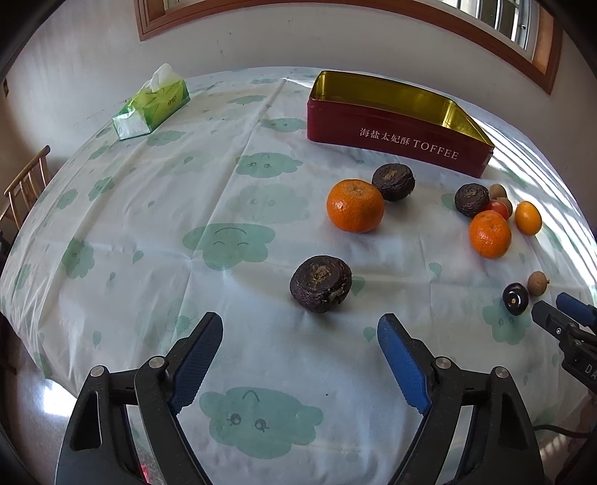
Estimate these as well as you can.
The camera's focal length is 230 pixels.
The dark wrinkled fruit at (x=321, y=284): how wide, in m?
0.033

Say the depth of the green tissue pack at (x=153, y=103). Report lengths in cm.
26.4

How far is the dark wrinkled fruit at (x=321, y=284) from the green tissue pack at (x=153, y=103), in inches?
15.5

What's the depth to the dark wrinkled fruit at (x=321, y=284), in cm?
12.4

